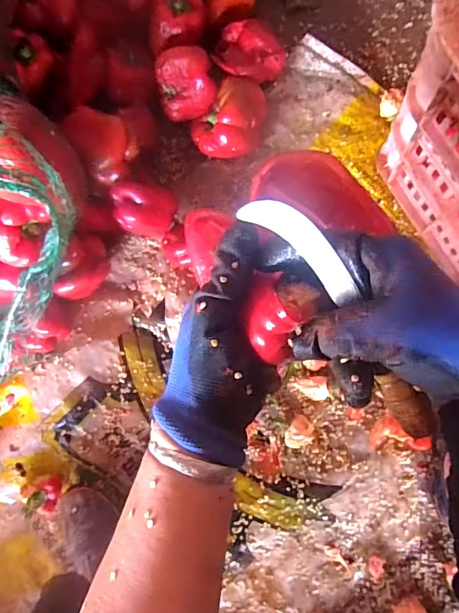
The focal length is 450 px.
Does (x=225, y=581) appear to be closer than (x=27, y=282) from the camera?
No

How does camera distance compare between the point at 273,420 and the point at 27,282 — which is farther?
the point at 273,420

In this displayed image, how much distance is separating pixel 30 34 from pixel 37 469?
56.4 cm

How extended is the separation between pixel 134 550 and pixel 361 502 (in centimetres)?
39.1

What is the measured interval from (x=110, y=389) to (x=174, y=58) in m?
0.437

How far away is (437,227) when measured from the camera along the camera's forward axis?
546 mm

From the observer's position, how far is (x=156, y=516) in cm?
26.7

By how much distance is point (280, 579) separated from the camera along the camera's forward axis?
1.920 feet

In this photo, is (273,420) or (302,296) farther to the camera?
(273,420)

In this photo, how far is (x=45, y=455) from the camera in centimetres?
62.0

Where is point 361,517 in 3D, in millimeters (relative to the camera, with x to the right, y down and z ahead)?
(169, 270, 572)

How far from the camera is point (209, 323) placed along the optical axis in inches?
11.01

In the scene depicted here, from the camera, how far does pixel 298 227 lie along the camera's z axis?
0.263 metres

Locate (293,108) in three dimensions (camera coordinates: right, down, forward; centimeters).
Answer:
(9.0, -27.6, 62.5)

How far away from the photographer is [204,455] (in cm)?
27.6

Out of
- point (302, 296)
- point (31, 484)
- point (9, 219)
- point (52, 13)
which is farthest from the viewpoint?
point (31, 484)

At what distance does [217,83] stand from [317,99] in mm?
141

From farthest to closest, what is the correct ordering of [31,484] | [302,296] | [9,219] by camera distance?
[31,484]
[9,219]
[302,296]

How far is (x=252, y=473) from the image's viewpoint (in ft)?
1.946

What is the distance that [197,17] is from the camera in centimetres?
56.9

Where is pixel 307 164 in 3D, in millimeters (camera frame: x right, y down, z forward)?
(58, -107, 334)

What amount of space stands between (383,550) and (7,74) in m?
0.699

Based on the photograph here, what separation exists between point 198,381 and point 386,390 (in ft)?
0.381
